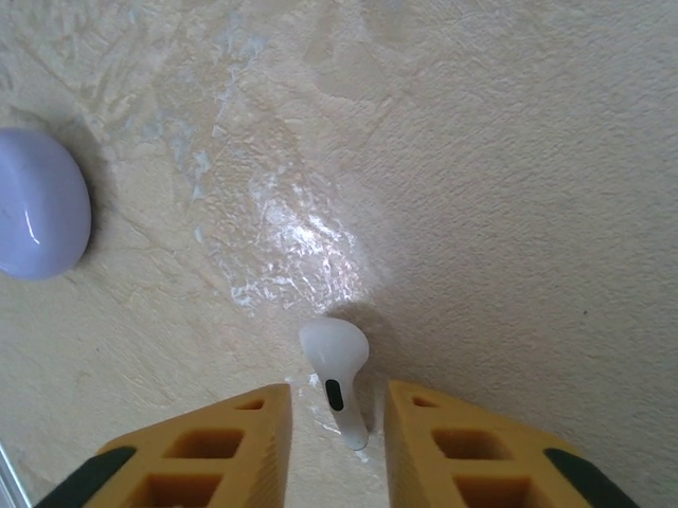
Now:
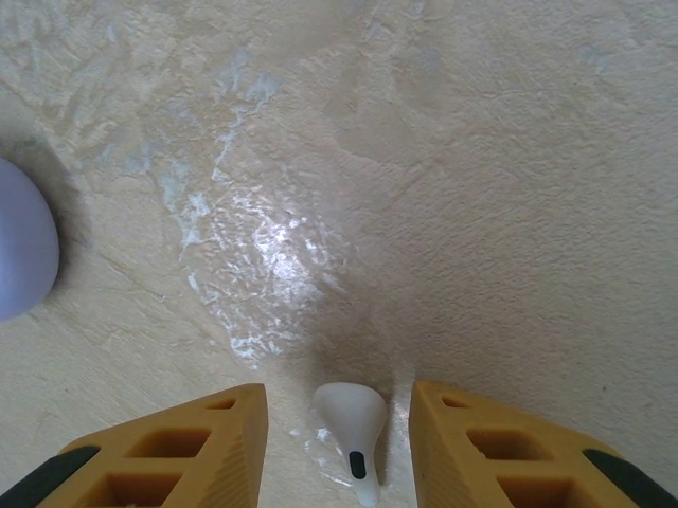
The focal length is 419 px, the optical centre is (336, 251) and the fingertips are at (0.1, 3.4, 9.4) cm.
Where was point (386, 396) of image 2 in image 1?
[369, 335]
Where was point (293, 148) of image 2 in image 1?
[280, 98]
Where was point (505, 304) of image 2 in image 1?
[479, 229]
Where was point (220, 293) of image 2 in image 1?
[221, 244]
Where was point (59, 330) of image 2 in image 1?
[92, 292]
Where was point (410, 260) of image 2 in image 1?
[386, 194]
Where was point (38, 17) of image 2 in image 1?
[78, 12]
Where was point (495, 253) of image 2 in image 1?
[465, 177]
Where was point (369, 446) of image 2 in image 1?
[346, 377]
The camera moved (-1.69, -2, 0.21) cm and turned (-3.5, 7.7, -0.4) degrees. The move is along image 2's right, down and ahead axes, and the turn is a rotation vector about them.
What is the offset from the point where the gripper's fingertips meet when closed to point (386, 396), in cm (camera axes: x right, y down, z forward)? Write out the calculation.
Same point in image 1: (369, 335)
Lens distortion: small
Corrected for the turn = (369, 335) rotated by (3.5, -7.7, 0.4) degrees = (312, 309)
Parallax in y = 309 - 396 = -87 px
Pixels from centre = 309 - 251 = 58 px
Depth = (focal length · move down - pixels from centre · move ahead) / parallax = (419 · (-2) - 58 · 0.21) / (-87) = (-838 - 12.18) / (-87) = -850.18 / (-87) = 9.8 cm
Right of the camera = (x - centre x) · depth / focal length = (386 - 336) · 9.8 / 419 = 1.2 cm
Down from the camera = (y - centre y) · depth / focal length = (396 - 251) · 9.8 / 419 = 3.4 cm
From the fingertips = (right, down, depth) - fingertips = (1.2, 3.4, 9.8) - (0.1, 3.4, 9.4) = (1.1, 0.0, 0.4) cm
Would the fingertips close on that exact spot? yes
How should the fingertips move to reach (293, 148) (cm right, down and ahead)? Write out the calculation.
Same point in image 1: (280, 98)
Lens distortion: small
Corrected for the turn = (280, 98) rotated by (3.5, -7.7, 0.4) degrees = (220, 63)
Parallax in y = 63 - 148 = -85 px
Pixels from centre = 63 - 251 = -188 px
Depth = (focal length · move down - pixels from centre · move ahead) / parallax = (419 · (-2) - (-188) · 0.21) / (-85) = (-838 - (-39.48)) / (-85) = -798.52 / (-85) = 9.4 cm
Right of the camera = (x - centre x) · depth / focal length = (293 - 336) · 9.4 / 419 = -1.0 cm
Down from the camera = (y - centre y) · depth / focal length = (148 - 251) · 9.4 / 419 = -2.3 cm
From the fingertips = (right, down, depth) - fingertips = (-1.0, -2.3, 9.4) - (0.1, 3.4, 9.4) = (-1.1, -5.7, 0.0) cm
Would the fingertips close on that exact spot? no
